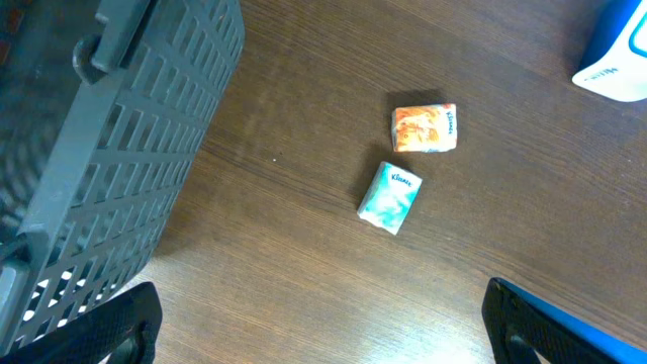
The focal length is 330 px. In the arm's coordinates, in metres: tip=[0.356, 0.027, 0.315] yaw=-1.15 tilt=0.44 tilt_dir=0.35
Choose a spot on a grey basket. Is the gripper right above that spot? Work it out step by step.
Grey basket: at (93, 183)
Spot straight below the gripper: (315, 206)
Gap right in the picture ≈ -0.134 m
Gap up in the picture ≈ 0.031 m
Picture right, in the arm's axes = (cos(yaw), sin(yaw)) = (cos(-1.15), sin(-1.15)) = (0.408, -0.913)
Picture up, in the arm's axes = (-sin(yaw), cos(yaw)) = (0.913, 0.408)
Move = gap right × picture right + gap up × picture up = -0.134 × (0.408, -0.913) + 0.031 × (0.913, 0.408) = (-0.026, 0.135) m
Goal = tip + move = (0.356, 0.027) + (-0.026, 0.135) = (0.330, 0.162) m
Distance to move = √((-0.026)² + 0.135²) = 0.137 m
Lined up (within 0.02 m)? 0.137 ≥ 0.02, so no
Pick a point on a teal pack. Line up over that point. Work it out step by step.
Teal pack: at (391, 193)
Spot straight below the gripper: (315, 206)
Gap right in the picture ≈ 0.090 m
Gap up in the picture ≈ 0.018 m
Picture right, in the arm's axes = (cos(yaw), sin(yaw)) = (cos(-1.15), sin(-1.15)) = (0.408, -0.913)
Picture up, in the arm's axes = (-sin(yaw), cos(yaw)) = (0.913, 0.408)
Move = gap right × picture right + gap up × picture up = 0.090 × (0.408, -0.913) + 0.018 × (0.913, 0.408) = (0.053, -0.075) m
Goal = tip + move = (0.356, 0.027) + (0.053, -0.075) = (0.409, -0.048) m
Distance to move = √(0.053² + (-0.075)²) = 0.092 m
Lined up already (within 0.02 m)? 0.092 ≥ 0.02, so no
